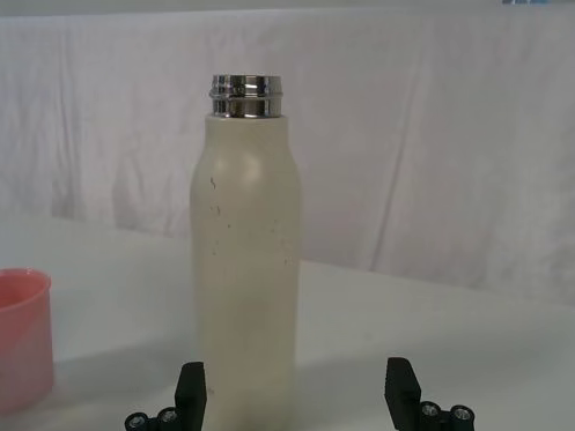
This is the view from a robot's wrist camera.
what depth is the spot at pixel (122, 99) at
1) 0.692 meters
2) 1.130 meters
1
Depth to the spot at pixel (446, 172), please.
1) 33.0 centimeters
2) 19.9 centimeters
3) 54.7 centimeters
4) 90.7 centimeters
3
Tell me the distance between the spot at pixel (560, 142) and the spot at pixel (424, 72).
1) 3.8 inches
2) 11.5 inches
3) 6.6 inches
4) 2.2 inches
3
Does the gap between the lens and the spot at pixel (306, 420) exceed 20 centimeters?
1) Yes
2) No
1
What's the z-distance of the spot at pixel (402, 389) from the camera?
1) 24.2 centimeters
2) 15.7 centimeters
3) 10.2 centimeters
2
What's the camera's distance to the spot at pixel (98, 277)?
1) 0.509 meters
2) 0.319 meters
1
